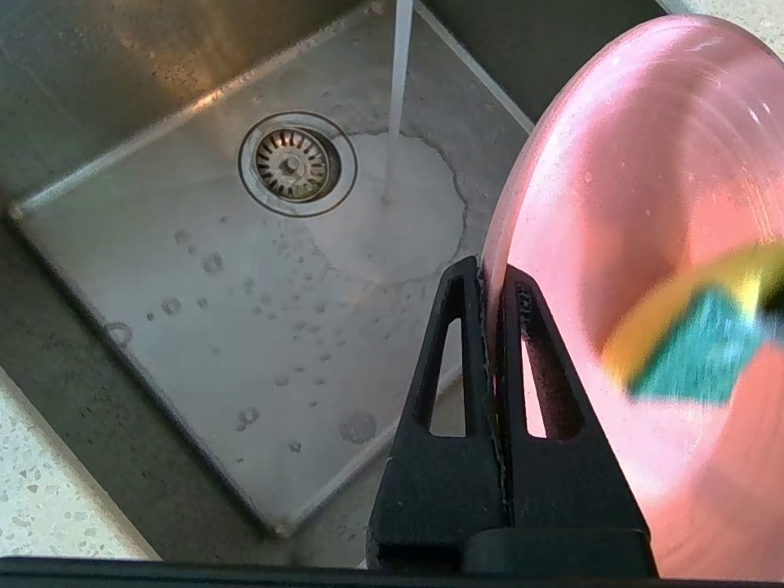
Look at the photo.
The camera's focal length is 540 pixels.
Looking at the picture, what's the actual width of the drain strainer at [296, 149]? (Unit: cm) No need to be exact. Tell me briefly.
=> The drain strainer at [296, 149] is approximately 12 cm in width.
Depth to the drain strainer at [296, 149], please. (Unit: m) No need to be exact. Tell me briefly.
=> From the lens, the drain strainer at [296, 149] is about 0.55 m away.
